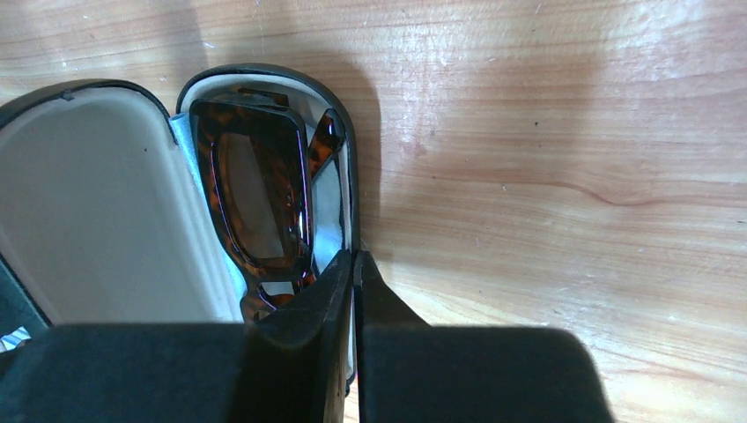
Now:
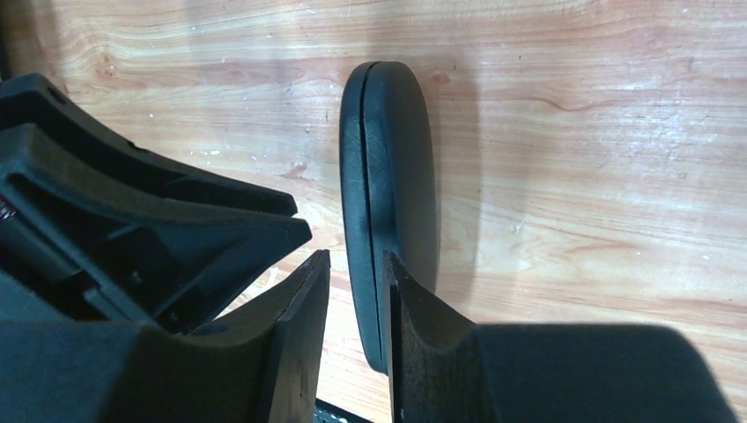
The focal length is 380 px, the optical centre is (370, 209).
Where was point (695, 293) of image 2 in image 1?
out of view
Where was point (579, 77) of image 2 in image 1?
[636, 159]
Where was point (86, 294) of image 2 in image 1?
moved
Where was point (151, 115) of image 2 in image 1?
hidden
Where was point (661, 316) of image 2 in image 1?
out of view
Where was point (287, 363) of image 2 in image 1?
on the gripper
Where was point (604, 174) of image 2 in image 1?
[670, 291]
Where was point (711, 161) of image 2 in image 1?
out of view
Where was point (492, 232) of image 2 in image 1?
hidden
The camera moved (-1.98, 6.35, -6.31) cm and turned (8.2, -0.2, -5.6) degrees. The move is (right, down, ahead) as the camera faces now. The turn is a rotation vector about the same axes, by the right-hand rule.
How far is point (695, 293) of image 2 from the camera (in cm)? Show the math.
Same point in image 1: out of view, so can't triangulate
Depth: about 16.7 cm
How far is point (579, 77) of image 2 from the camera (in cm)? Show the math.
Same point in image 1: (636, 159)
Lens distortion: small
Corrected for the turn = (636, 159) rotated by (-8.2, 0.2, 5.6) degrees = (638, 240)
Parallax in y = 240 - 77 = 163 px
Pixels from centre = 240 - 209 = 31 px
Depth = (focal length * move down - pixels from centre * move ahead) / parallax = (380 * 6.35 - 31 * (-6.31)) / 163 = (2413 - (-195.61)) / 163 = 2608.61 / 163 = 16.0 cm
